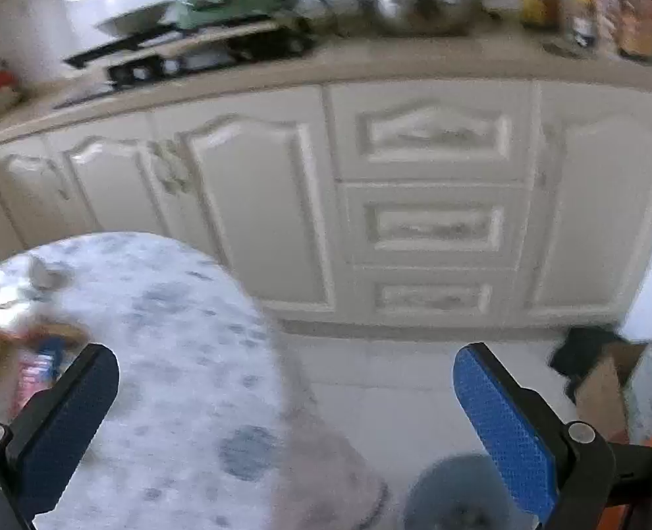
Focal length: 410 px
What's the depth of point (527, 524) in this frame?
Looks like 0.514 m.
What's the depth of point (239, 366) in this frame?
Looks like 0.287 m.
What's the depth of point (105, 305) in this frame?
Looks like 0.352 m.
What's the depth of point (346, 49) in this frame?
Looks like 0.733 m.
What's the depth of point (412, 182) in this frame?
Looks like 0.787 m.
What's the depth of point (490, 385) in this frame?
Looks like 0.092 m.
